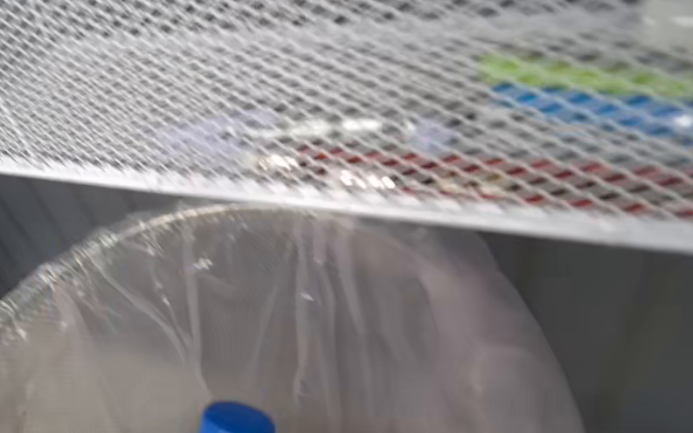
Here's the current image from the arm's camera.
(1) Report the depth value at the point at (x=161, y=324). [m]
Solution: 0.32
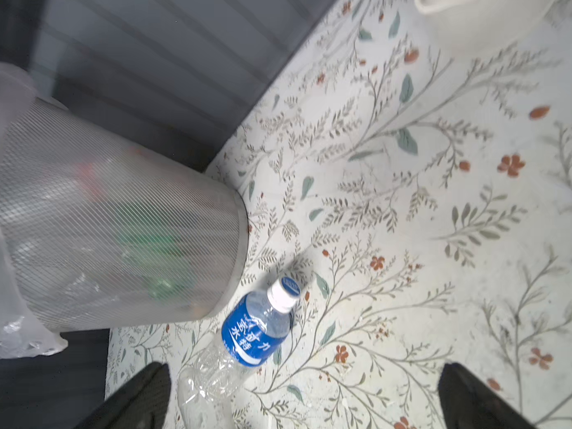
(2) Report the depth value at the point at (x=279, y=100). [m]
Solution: 0.44
